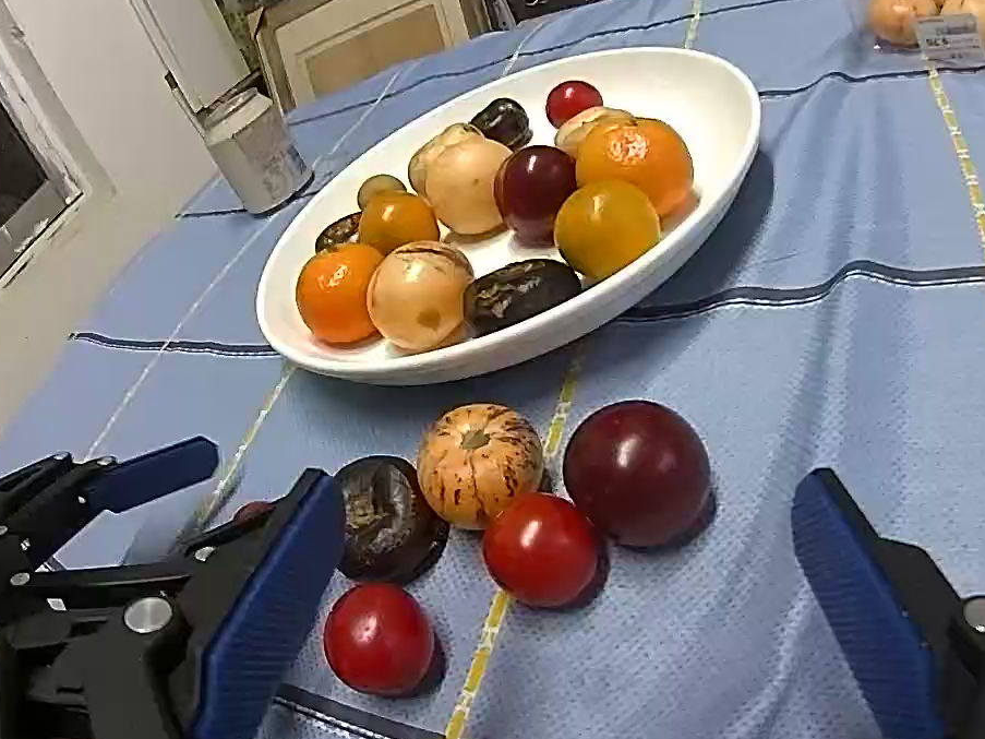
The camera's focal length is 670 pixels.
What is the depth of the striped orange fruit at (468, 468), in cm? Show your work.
Real size ≈ 3.8 cm
Edges: (426, 499), (529, 424)
Size in the image = √((529 - 426)² + (499 - 424)²) = 127 px
Depth = focal length × real size / size in the image = 670 × 3.8 / 127 = 20.0 cm
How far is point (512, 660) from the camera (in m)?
0.167
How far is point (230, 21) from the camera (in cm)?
145.9
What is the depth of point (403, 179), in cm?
39.8
